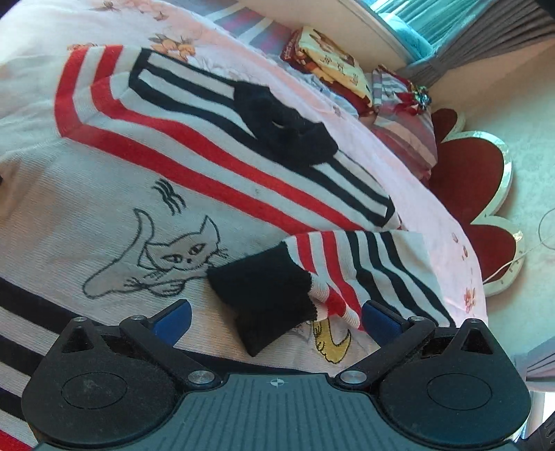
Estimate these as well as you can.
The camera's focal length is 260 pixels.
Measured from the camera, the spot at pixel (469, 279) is 51.9 centimeters away.
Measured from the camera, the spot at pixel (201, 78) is 22.1 centimeters away.
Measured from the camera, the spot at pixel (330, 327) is 20.9 centimeters away.
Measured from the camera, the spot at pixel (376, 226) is 29.9 centimeters away.
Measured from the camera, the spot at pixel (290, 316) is 18.1 centimeters away.
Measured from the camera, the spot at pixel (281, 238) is 21.2 centimeters away.
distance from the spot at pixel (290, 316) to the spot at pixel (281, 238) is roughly 6.5 centimeters
